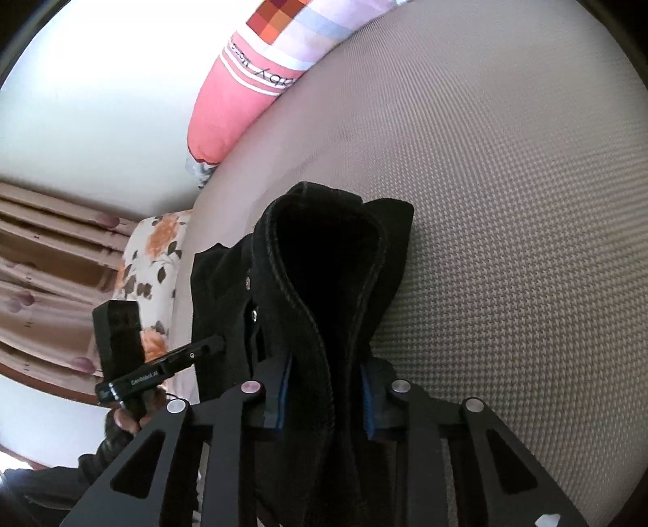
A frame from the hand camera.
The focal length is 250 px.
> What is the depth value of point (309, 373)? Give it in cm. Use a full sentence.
The depth of point (309, 373) is 8.5 cm.
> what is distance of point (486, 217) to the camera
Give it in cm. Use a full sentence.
Point (486, 217) has a depth from the camera of 9.4 cm.
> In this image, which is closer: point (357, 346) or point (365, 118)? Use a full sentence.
Between point (357, 346) and point (365, 118), the one that comes first in depth is point (357, 346).
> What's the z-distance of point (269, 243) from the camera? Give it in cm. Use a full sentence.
Point (269, 243) is at a depth of 8.8 cm.
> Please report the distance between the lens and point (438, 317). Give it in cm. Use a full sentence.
Along the camera's viewing axis, point (438, 317) is 10.4 cm out.
